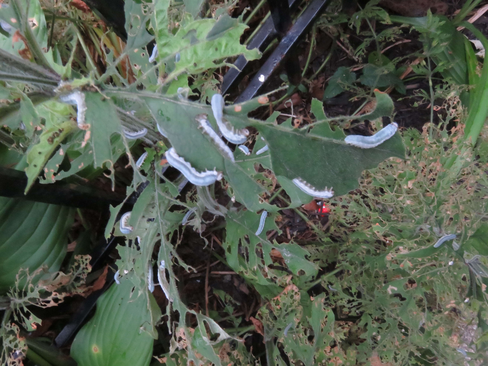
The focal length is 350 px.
Q: Let me know the depth of the plant stem located at <311, 49>. Report lengths in inches. Roughly is fine.
A: ~14 in.
Q: Please identify which of the green leaf located at <323, 157> and the black metal bar located at <82, 313> is nearest the camera.
A: The green leaf.
